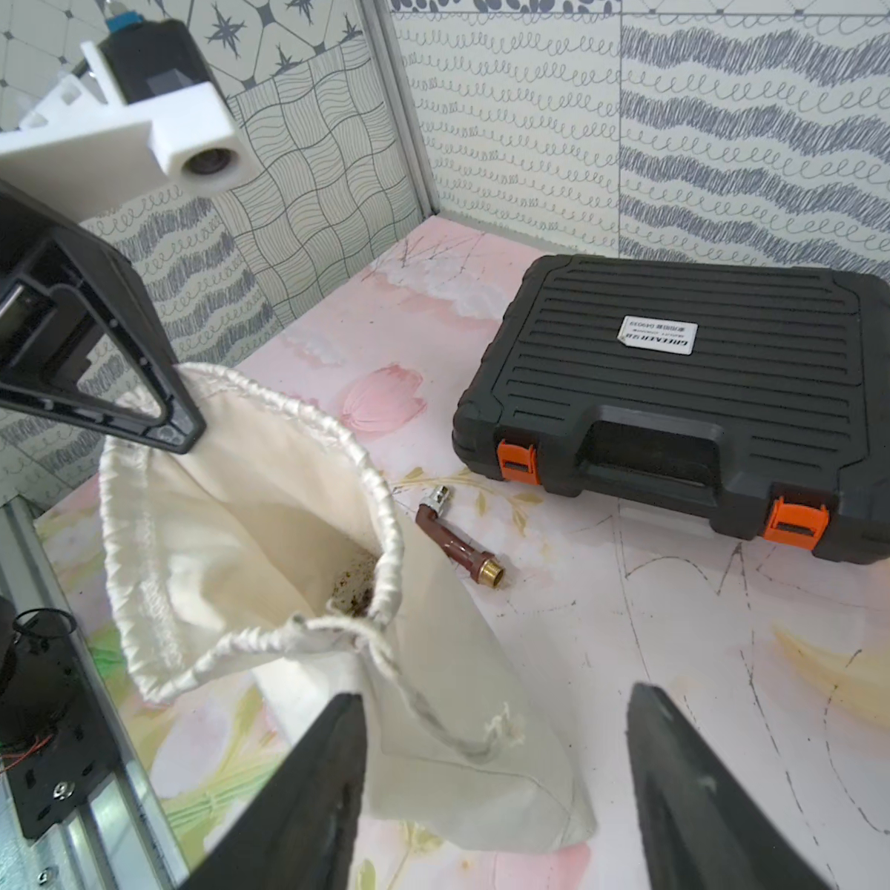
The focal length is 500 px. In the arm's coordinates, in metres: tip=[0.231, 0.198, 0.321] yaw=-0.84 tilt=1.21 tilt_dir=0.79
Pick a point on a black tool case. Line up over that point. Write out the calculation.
Black tool case: at (748, 431)
Where the gripper would land: (570, 863)
Error right in the image ≈ 0.171 m
Error up in the image ≈ 0.247 m
Image right, in the arm's axes = (cos(yaw), sin(yaw)) = (cos(-0.84), sin(-0.84)) = (0.667, -0.745)
Image up, in the arm's axes = (-sin(yaw), cos(yaw)) = (0.745, 0.667)
Move = error right × image right + error up × image up = 0.171 × (0.667, -0.745) + 0.247 × (0.745, 0.667) = (0.298, 0.037) m
New position = tip + move = (0.231, 0.198) + (0.298, 0.037) = (0.529, 0.235) m
Length of the move = √(0.298² + 0.037²) = 0.300 m
Lined up to begin with (within 0.02 m)? 0.300 ≥ 0.02, so no
